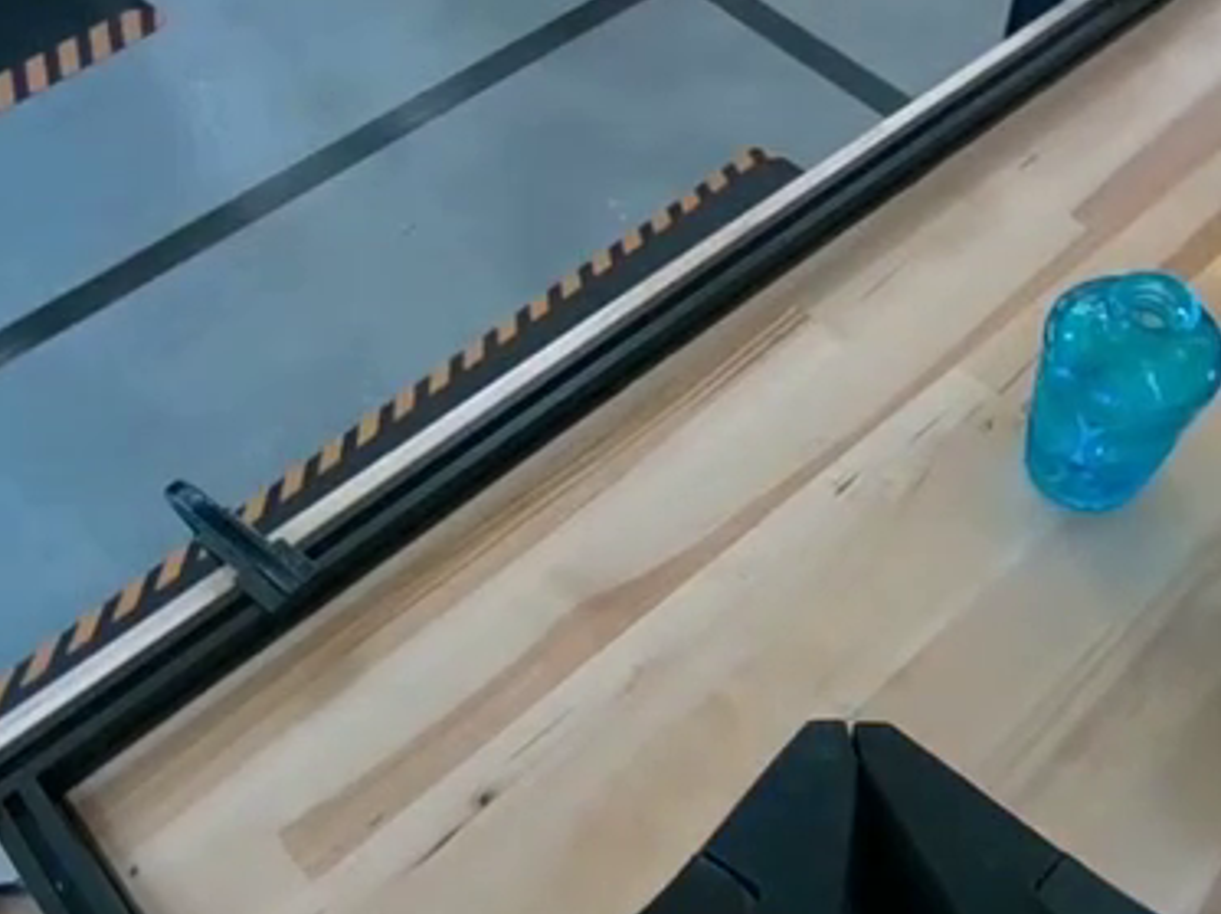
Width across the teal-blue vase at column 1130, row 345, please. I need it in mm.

61 mm

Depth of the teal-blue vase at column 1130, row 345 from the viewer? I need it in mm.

388 mm

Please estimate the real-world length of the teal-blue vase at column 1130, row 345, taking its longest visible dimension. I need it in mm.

98 mm

